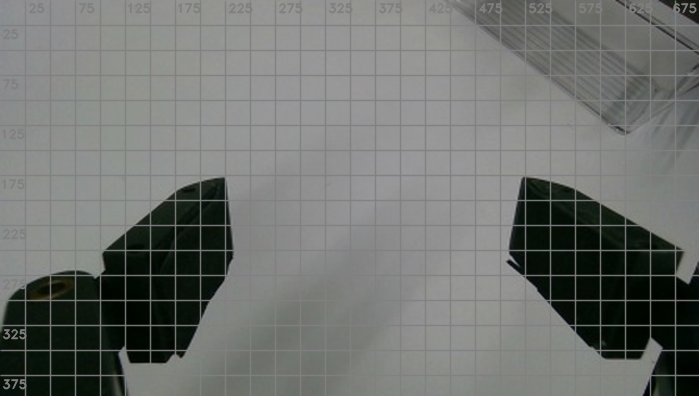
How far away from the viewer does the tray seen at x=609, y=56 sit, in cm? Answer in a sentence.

The camera is separated from the tray seen at x=609, y=56 by 33.2cm.

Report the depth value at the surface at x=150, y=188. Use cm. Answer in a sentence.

The surface at x=150, y=188 has a depth from the camera of 19.0cm.

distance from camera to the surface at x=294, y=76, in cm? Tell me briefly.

The surface at x=294, y=76 is at a depth of 24.7cm.

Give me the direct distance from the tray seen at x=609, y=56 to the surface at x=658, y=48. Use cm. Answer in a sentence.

From the tray seen at x=609, y=56 to the surface at x=658, y=48 it is 7.2cm.

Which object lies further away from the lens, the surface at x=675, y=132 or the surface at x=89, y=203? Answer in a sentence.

Checking the surface at x=675, y=132 against the surface at x=89, y=203, the farther from the camera turns out to be the surface at x=675, y=132.

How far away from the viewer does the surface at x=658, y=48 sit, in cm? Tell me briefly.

The surface at x=658, y=48 is at a depth of 35.5cm.

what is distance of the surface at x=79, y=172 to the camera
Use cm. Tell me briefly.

The surface at x=79, y=172 is at a depth of 18.6cm.

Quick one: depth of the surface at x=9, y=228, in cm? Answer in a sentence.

From where the picture was taken, the surface at x=9, y=228 is about 16.7cm away.

